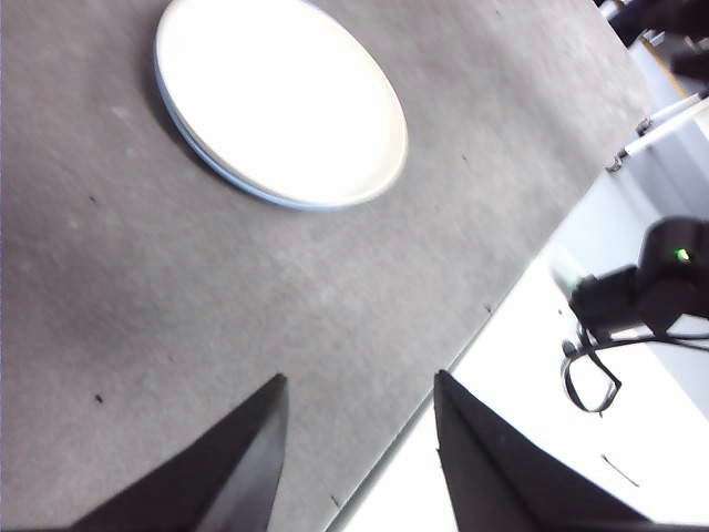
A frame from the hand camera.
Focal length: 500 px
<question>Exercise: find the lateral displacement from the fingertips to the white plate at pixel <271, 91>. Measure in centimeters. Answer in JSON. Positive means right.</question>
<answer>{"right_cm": -7.5}</answer>
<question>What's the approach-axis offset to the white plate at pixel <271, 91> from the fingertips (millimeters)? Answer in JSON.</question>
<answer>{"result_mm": 328}</answer>
